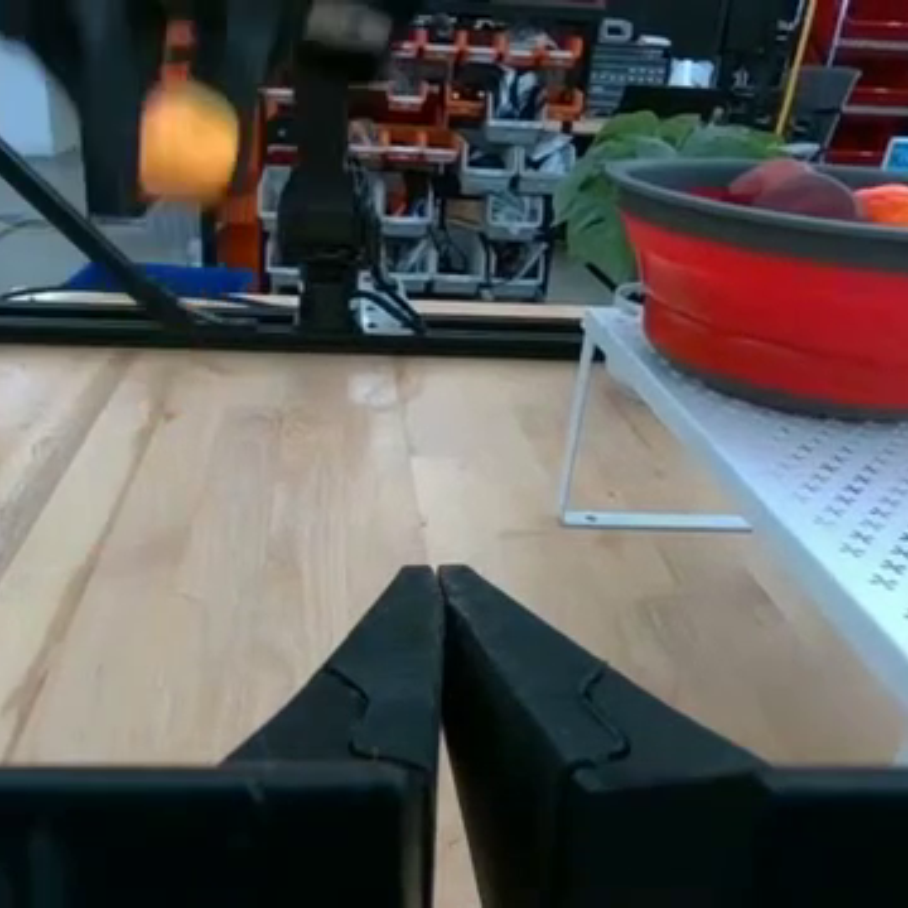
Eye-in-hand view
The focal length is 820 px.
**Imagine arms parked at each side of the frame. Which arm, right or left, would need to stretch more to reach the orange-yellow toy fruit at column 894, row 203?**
left

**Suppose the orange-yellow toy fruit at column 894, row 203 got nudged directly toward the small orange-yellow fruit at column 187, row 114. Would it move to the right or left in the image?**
left

